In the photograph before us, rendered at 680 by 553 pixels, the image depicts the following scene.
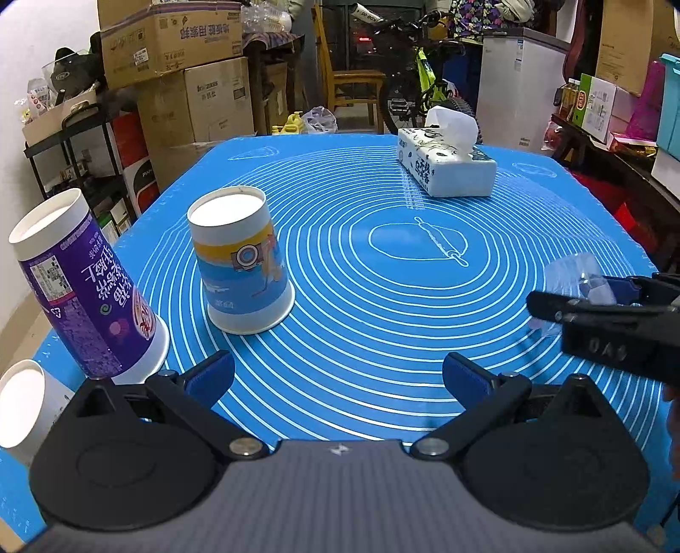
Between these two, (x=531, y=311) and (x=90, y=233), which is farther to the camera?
(x=531, y=311)

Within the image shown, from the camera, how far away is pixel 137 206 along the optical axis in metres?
0.981

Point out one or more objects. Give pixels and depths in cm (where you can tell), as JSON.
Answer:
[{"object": "white cup", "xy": [25, 408]}, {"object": "purple paper cup", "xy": [84, 289], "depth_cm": 13.0}, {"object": "tissue box", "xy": [446, 166], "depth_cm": 32.7}]

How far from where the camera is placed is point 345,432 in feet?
0.530

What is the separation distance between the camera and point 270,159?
1.503 ft

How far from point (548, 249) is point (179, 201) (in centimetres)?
44.4

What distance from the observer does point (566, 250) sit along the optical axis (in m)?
0.283

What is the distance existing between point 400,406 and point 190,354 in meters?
0.143

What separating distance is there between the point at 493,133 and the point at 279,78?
1.175 m

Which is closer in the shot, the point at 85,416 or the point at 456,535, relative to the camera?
the point at 456,535

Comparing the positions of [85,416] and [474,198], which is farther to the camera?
[474,198]

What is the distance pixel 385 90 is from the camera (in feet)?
4.852

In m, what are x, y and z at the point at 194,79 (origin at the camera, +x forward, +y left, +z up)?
(0.748, 0.442, 0.599)

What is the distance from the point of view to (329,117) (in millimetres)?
1691

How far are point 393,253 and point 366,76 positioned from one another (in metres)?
1.983

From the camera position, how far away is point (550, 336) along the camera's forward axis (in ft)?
0.664

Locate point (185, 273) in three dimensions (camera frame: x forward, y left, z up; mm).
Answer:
(262, 140, 4)

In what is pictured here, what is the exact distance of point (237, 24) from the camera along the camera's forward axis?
84.5 cm
